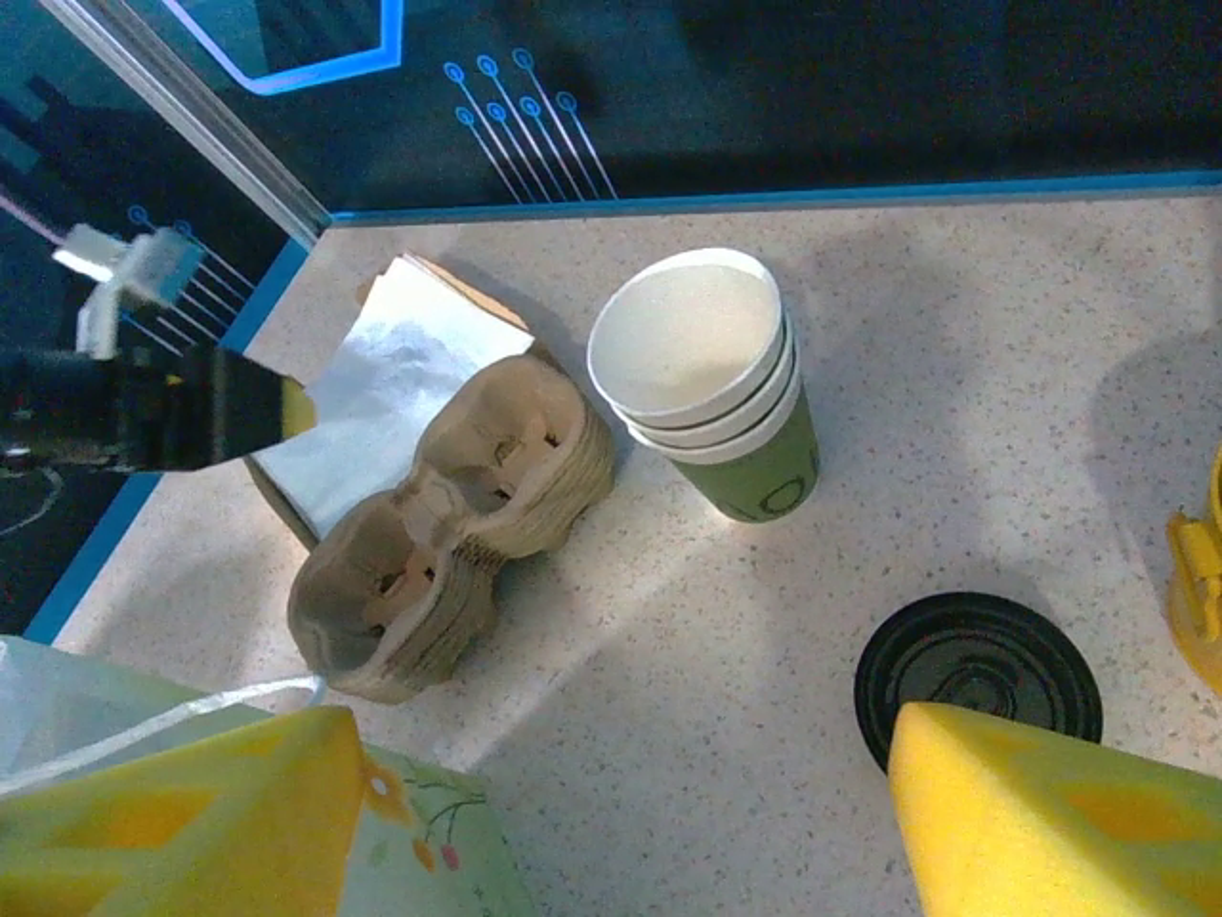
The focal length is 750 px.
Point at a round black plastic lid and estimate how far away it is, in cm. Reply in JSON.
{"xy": [974, 650], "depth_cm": 31.4}
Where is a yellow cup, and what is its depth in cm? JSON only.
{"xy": [1190, 581], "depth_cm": 25.6}
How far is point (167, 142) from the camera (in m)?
0.755
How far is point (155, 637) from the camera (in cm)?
60.8
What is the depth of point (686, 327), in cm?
35.2
